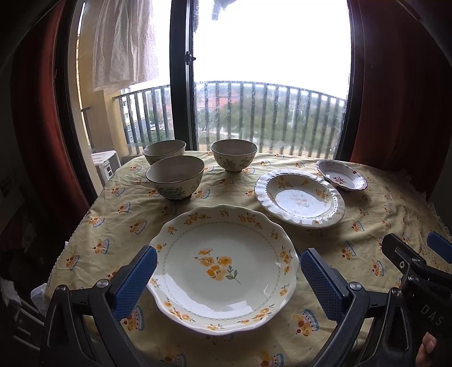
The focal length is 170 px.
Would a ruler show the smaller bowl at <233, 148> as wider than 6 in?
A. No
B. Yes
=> A. No
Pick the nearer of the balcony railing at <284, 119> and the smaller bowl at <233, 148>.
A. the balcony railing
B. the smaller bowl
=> B. the smaller bowl
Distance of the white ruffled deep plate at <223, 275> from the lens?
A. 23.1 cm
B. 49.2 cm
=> A. 23.1 cm
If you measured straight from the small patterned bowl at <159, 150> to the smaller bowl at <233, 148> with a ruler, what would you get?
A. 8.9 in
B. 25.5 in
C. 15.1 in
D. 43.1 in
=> A. 8.9 in
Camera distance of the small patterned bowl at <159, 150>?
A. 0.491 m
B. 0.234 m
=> A. 0.491 m
